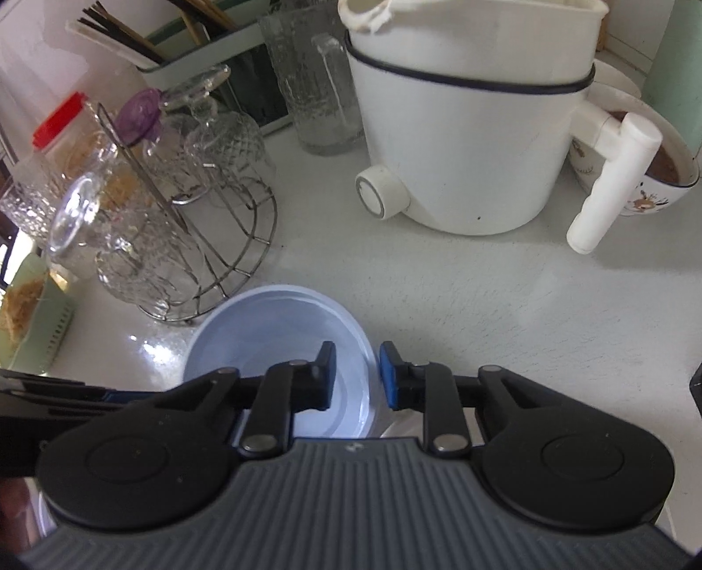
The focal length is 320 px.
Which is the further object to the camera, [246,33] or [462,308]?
[246,33]

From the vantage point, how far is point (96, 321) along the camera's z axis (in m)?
0.26

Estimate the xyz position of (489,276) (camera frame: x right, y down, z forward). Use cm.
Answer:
(9.9, 0.7, 22.0)

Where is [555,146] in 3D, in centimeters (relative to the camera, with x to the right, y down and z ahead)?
(12.5, -7.5, 16.2)

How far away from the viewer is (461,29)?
0.344ft

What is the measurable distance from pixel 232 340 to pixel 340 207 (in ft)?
0.49

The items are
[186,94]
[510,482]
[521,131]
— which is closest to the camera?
[510,482]

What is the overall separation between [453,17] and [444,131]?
68 millimetres

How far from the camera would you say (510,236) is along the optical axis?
234mm

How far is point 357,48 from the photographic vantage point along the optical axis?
15.8cm

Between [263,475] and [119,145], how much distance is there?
0.26 meters

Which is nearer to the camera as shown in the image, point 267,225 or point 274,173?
point 267,225

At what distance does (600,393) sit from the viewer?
16.0 centimetres

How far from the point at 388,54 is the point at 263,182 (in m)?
0.20

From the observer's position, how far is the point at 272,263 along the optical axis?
256mm

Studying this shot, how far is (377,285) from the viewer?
0.761ft

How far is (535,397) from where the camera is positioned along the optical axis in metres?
0.07

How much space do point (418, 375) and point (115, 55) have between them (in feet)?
1.51

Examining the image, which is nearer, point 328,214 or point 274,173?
point 328,214

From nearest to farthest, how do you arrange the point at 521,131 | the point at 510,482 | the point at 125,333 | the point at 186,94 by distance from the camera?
1. the point at 510,482
2. the point at 521,131
3. the point at 186,94
4. the point at 125,333

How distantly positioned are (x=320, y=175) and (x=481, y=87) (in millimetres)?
196

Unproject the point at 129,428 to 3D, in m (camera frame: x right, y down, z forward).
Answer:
(-0.047, 0.034, 0.049)

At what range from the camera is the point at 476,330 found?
20.2 centimetres
